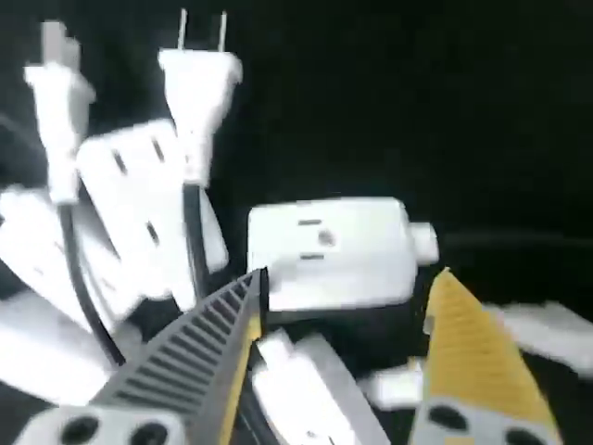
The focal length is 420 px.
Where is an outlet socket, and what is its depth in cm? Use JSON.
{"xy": [324, 252], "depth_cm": 12.4}
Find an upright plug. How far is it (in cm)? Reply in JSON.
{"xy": [199, 79], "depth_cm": 12.5}
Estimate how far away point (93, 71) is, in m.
0.14
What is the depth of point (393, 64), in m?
0.13
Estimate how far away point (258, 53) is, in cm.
13.5
